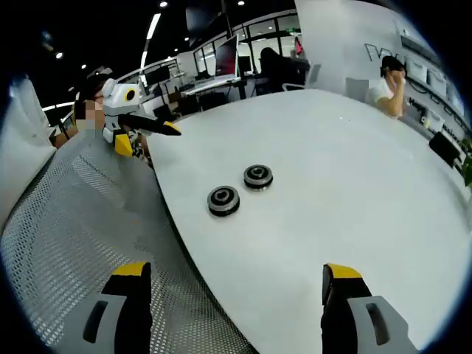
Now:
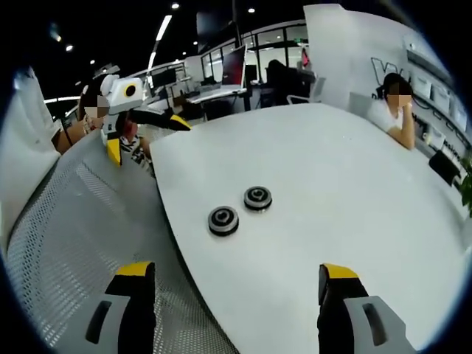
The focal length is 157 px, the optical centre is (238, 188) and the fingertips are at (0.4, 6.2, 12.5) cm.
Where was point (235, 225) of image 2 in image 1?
[236, 204]
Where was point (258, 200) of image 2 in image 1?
[258, 177]
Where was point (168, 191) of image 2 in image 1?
[166, 178]
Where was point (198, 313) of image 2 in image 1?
[205, 304]
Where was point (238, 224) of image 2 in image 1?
[239, 203]
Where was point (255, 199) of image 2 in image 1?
[255, 177]
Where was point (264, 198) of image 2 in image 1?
[264, 175]
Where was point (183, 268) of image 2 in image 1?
[186, 257]
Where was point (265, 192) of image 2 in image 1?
[265, 170]
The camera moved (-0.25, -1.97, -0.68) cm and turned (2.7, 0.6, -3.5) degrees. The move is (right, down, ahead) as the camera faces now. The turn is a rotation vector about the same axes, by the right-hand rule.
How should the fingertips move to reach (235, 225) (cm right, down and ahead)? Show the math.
Same point in image 1: (236, 204)
Lens distortion: small
Corrected for the turn = (236, 204) rotated by (-2.7, -0.6, 3.5) degrees = (233, 211)
Parallax in y = 211 - 225 = -14 px
Pixels from centre = 211 - 188 = 23 px
Depth = (focal length * move down - pixels from centre * move ahead) / parallax = (157 * (-1.97) - 23 * (-0.68)) / (-14) = (-309.29 - (-15.64)) / (-14) = -293.65 / (-14) = 21.0 cm
Right of the camera: about -0.3 cm
Down from the camera: about 5.1 cm
Offset = (right, down, depth) - fingertips = (-0.3, 5.1, 21.0) - (0.4, 6.2, 12.5) = (-0.7, -1.1, 8.5) cm
If I closed now, would that point be between the fingertips? no
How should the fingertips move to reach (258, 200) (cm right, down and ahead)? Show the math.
Same point in image 1: (258, 177)
Lens distortion: small
Corrected for the turn = (258, 177) rotated by (-2.7, -0.6, 3.5) degrees = (257, 186)
Parallax in y = 186 - 200 = -14 px
Pixels from centre = 186 - 188 = -2 px
Depth = (focal length * move down - pixels from centre * move ahead) / parallax = (157 * (-1.97) - (-2) * (-0.68)) / (-14) = (-309.29 - 1.36) / (-14) = -310.65 / (-14) = 22.2 cm
Right of the camera = (x - centre x) * depth / focal length = (258 - 238) * 22.2 / 157 = 2.8 cm
Down from the camera = (y - centre y) * depth / focal length = (200 - 188) * 22.2 / 157 = 1.7 cm
Offset = (right, down, depth) - fingertips = (2.8, 1.7, 22.2) - (0.4, 6.2, 12.5) = (2.4, -4.5, 9.7) cm
If I closed now, would that point be between the fingertips? no
